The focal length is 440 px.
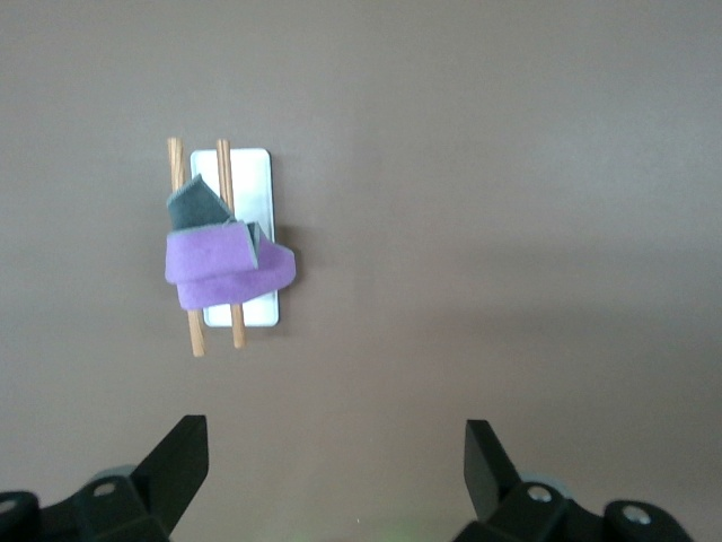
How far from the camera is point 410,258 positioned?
0.595 metres

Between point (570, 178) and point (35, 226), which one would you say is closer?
point (570, 178)

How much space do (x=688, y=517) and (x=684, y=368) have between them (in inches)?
9.19

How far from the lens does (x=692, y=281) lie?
58.3 cm

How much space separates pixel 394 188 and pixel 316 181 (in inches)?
4.09

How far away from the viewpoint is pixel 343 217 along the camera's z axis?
23.22 inches

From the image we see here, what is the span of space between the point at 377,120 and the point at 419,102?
5.8 centimetres

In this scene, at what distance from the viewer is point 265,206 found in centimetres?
58.6

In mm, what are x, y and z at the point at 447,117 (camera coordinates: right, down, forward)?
(106, -203, 561)

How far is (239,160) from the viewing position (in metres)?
0.576

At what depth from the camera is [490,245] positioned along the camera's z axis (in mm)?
587

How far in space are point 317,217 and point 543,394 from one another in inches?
15.90

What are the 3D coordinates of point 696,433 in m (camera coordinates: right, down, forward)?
(0.474, 0.224, 0.620)

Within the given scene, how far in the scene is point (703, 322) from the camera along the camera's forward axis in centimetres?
59.2

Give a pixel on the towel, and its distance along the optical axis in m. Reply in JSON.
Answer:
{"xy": [222, 270], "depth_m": 0.476}

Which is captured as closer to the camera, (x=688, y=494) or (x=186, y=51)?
(x=186, y=51)

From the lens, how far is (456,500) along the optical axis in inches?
25.78
